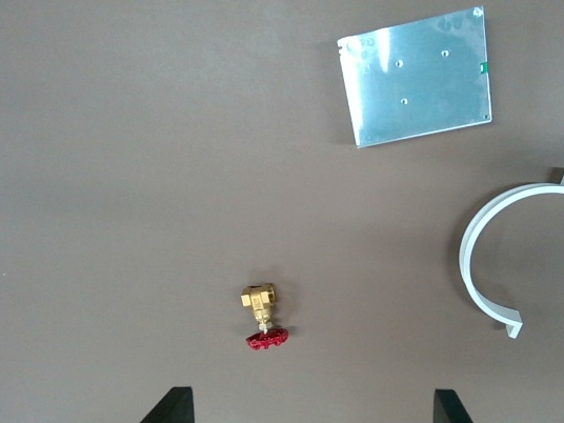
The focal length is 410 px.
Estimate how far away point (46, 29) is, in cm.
41.9
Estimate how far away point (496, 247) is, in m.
0.47
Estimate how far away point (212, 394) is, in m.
0.57
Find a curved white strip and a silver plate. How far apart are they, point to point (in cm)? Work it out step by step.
Curved white strip: at (509, 316), depth ≈ 47.5 cm
Silver plate: at (416, 76), depth ≈ 37.6 cm
Offset in the image plane ≈ 26.9 cm
Depth offset = 47.5 − 37.6 = 9.9 cm
Distance = √(offset in the image plane² + depth offset²) = √(26.9² + 9.9²) = 28.7 cm
